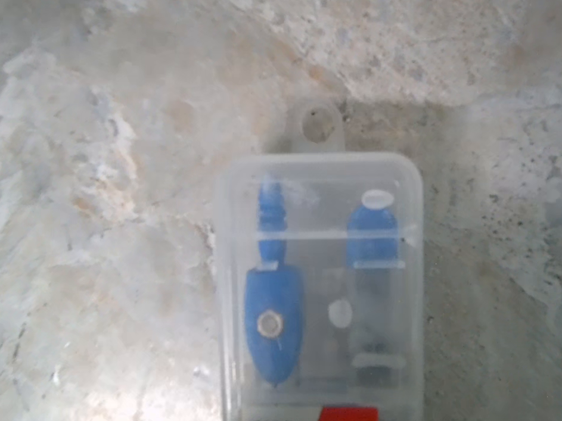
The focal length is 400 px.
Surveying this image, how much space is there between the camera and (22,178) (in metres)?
0.117

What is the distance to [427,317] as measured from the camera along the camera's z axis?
0.098 meters

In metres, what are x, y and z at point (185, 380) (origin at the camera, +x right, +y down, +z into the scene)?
(-0.025, 0.043, 0.109)

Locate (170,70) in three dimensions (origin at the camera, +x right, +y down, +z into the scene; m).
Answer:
(-0.028, -0.034, 0.110)

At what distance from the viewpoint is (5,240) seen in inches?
4.65

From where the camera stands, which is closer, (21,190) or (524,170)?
(524,170)

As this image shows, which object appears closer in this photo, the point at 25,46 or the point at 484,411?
the point at 484,411

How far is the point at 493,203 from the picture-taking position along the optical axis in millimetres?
96

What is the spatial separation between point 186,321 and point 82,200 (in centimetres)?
4.2

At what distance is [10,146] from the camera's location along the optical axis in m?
0.118

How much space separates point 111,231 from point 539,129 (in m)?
0.113

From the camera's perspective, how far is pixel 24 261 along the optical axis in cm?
11.7

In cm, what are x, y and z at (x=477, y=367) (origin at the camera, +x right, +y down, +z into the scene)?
(5.0, 3.7, 9.6)

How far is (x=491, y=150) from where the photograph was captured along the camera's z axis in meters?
0.096

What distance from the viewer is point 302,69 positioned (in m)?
0.104

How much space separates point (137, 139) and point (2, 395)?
77mm

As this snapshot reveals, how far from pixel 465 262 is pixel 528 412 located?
0.039 meters

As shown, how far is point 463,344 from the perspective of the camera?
9.7cm

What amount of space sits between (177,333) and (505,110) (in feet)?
0.327

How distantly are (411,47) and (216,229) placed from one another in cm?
6.5
